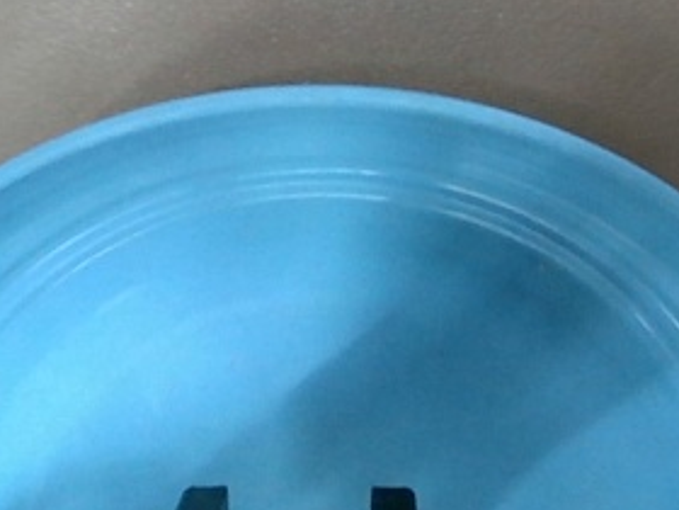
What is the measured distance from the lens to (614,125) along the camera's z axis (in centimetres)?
16.5

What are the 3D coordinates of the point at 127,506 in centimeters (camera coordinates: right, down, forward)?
(-3.9, 4.6, 17.9)

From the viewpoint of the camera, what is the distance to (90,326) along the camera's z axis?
6.64 inches

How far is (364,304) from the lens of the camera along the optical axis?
0.168m

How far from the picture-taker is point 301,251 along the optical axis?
0.541 feet

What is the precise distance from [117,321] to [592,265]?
84 millimetres

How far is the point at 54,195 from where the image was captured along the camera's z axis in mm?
154

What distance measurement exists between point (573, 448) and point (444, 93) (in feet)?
0.225

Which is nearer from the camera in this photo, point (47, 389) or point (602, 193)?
point (602, 193)

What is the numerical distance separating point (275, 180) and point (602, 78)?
0.060m

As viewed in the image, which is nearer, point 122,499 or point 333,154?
point 333,154

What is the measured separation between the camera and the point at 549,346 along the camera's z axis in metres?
0.169

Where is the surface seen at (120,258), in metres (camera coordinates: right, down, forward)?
(-0.038, 0.000, 0.164)

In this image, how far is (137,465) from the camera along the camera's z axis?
17.6 centimetres

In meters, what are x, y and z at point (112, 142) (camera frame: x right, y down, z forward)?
(-0.035, -0.018, 0.147)

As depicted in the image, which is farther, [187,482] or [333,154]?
[187,482]

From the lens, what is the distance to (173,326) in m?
0.169

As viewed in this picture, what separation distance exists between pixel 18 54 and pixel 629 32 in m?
0.106

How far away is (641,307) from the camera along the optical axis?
16.3 centimetres

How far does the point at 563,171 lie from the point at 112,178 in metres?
0.073

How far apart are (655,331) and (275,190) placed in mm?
70
